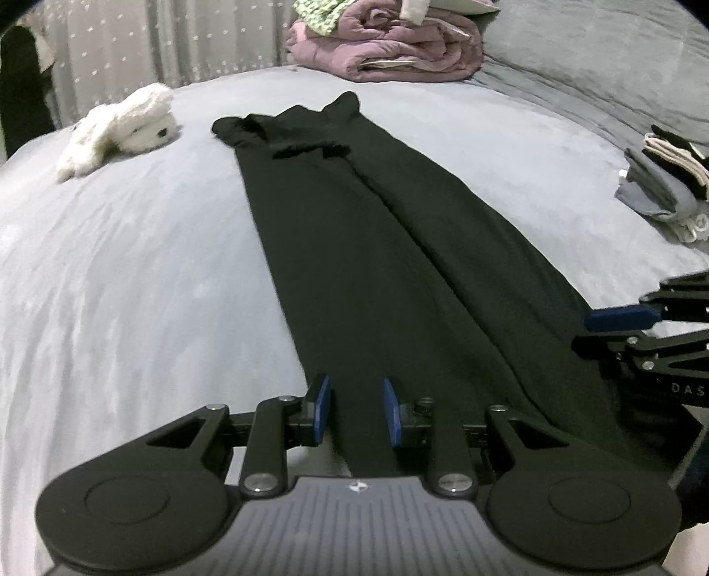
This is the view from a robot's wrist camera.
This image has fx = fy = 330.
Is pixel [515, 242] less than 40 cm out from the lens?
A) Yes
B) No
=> A
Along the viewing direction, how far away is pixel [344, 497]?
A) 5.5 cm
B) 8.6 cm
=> A
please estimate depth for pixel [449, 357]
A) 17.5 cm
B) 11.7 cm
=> A
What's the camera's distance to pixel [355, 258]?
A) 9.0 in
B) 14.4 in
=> A
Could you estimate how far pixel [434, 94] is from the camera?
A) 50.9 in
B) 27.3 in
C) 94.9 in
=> B
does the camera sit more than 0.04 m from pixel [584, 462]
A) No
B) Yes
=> B
